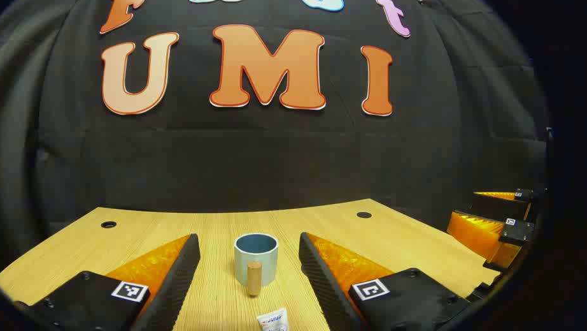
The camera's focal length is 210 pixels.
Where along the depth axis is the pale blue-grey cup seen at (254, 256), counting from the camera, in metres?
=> Approximately 0.286 m.
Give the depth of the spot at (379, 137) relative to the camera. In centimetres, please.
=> Approximately 72.9 cm.
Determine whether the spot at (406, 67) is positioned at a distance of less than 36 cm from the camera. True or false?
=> False.
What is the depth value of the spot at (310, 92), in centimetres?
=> Approximately 62.5 cm.
